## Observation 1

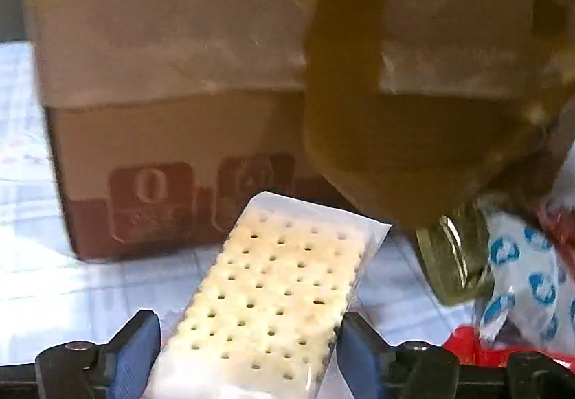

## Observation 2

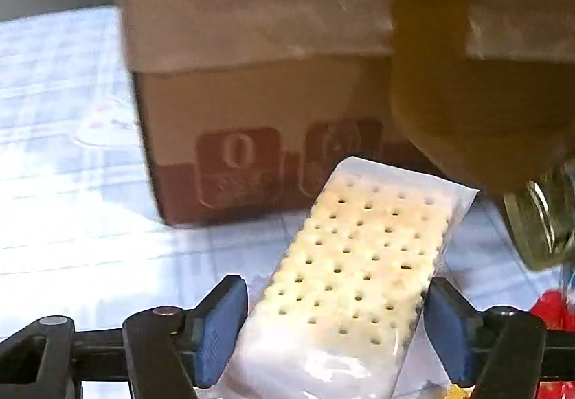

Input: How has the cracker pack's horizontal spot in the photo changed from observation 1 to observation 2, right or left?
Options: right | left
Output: right
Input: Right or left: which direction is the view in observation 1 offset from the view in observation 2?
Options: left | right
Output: right
